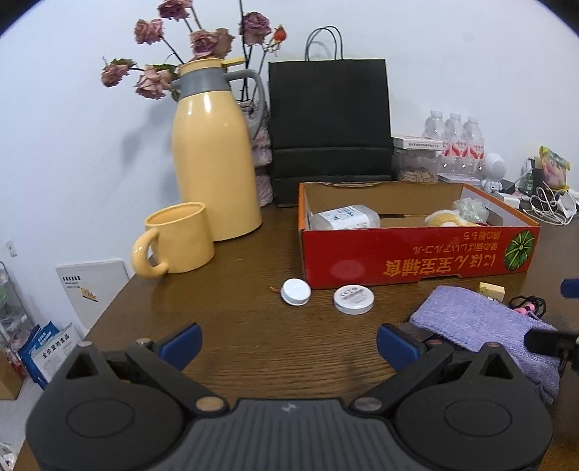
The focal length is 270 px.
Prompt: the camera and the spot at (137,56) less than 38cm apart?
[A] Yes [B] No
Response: B

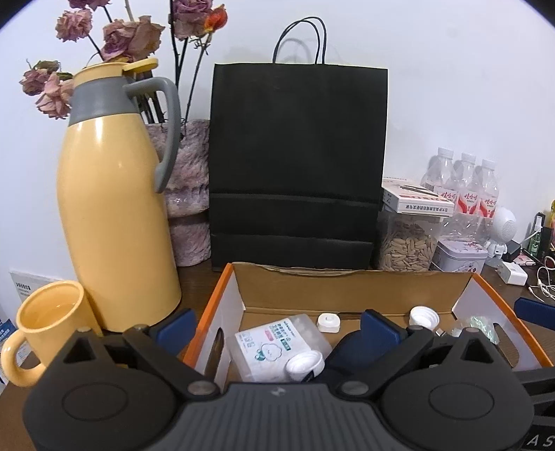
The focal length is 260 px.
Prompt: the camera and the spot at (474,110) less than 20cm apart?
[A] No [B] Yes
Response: A

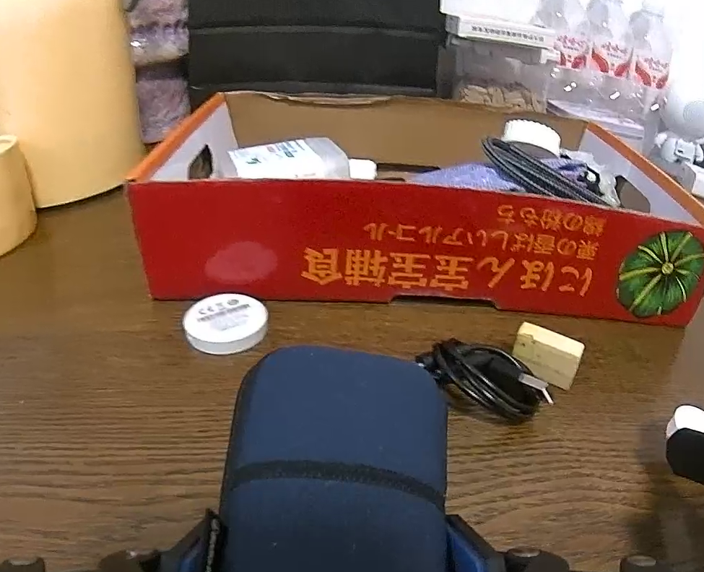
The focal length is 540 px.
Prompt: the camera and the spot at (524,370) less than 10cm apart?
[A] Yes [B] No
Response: B

